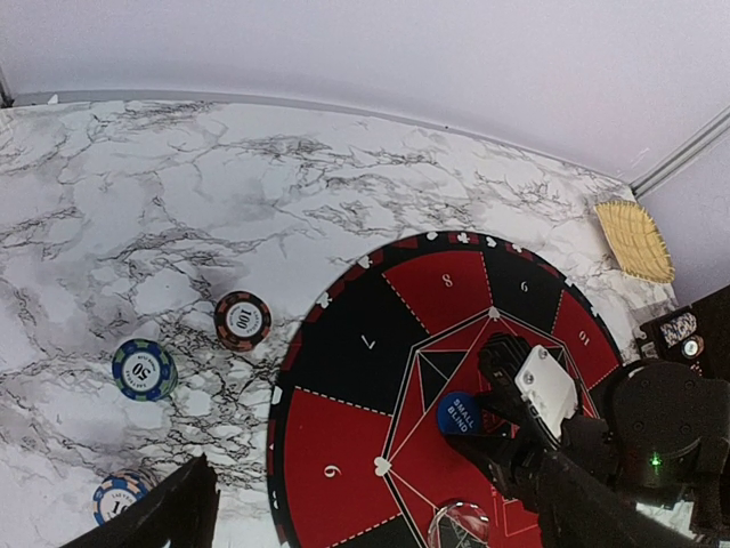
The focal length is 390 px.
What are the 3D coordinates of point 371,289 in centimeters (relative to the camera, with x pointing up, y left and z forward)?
(-0.7, 0.1, 36.7)

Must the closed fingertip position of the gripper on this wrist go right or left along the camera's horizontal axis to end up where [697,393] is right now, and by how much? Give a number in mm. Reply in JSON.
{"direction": "right", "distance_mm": 175}

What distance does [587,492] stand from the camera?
2.62 inches

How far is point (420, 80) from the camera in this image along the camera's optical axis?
45.4cm

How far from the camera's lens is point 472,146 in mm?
527

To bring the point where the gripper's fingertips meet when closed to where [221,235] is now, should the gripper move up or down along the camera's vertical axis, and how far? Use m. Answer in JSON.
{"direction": "up", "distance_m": 0.096}

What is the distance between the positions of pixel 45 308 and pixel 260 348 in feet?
0.658

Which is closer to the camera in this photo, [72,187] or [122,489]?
[122,489]

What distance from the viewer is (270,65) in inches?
15.71

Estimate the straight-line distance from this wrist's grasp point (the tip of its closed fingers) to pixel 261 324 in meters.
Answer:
0.196

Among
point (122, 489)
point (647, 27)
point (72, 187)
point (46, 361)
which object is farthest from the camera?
point (647, 27)

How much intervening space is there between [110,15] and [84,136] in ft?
0.455

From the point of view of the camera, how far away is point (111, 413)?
0.794 feet

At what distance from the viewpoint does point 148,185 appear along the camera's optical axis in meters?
0.329

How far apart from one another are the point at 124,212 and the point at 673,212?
98.6 cm

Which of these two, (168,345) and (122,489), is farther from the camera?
(168,345)

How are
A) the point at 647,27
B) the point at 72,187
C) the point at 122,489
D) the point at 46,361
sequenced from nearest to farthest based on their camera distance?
the point at 122,489
the point at 46,361
the point at 72,187
the point at 647,27

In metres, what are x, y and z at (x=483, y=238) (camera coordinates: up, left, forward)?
(0.053, -0.133, 0.450)

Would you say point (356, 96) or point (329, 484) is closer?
point (329, 484)

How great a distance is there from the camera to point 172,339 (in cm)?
28.5

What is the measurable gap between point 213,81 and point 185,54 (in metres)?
0.052

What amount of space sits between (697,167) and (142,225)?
988mm

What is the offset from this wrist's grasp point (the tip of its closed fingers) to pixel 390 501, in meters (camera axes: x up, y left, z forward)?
(-0.131, -0.015, 0.195)

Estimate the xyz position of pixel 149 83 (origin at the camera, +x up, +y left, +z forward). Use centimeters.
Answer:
(24.0, 26.9, 37.2)

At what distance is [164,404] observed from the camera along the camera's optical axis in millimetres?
262

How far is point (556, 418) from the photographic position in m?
0.239

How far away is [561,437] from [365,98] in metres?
0.446
